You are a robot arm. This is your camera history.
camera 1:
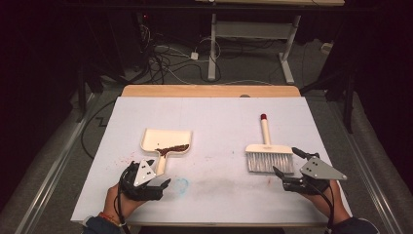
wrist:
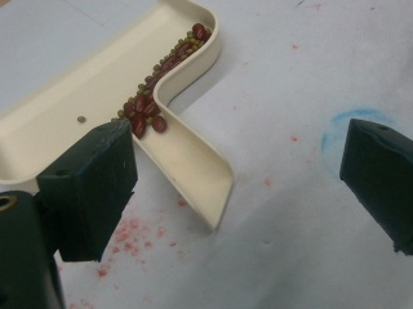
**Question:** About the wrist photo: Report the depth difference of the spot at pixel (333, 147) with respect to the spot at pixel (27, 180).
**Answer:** -3.1 cm.

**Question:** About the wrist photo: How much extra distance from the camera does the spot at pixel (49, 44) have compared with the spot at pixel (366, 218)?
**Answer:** 13.9 cm.

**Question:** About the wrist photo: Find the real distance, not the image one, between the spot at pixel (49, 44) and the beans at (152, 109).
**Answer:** 15.2 cm.

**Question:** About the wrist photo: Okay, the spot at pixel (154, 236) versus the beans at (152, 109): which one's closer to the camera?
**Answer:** The spot at pixel (154, 236).

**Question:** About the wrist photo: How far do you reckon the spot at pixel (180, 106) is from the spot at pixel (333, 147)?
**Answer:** 9.5 cm.

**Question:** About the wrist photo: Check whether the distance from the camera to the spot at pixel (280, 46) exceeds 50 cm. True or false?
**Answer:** False.

